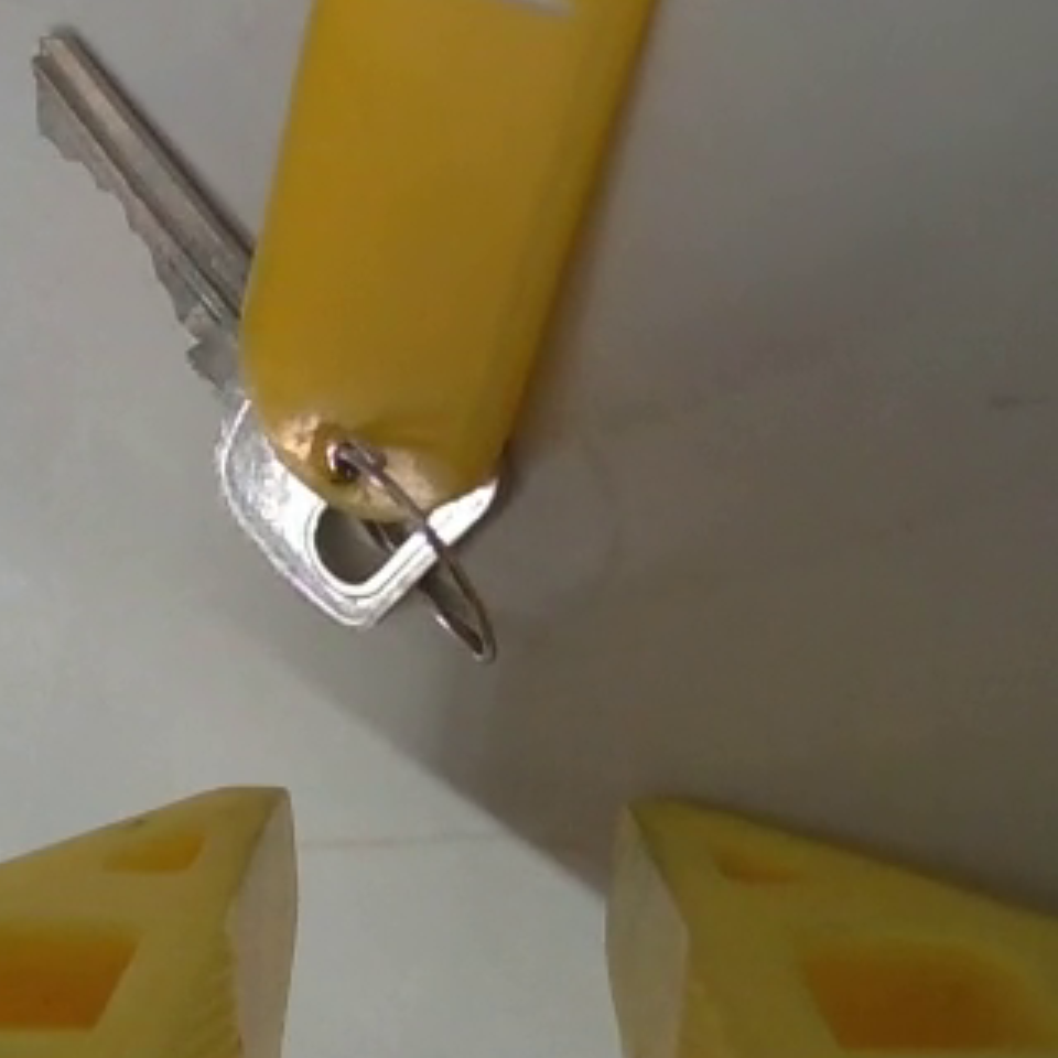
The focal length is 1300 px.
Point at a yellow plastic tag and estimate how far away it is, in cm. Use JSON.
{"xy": [474, 38], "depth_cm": 7.4}
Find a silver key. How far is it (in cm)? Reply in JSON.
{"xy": [94, 123], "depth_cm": 10.2}
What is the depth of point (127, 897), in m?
0.074
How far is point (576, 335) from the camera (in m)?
0.081
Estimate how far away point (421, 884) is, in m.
0.104
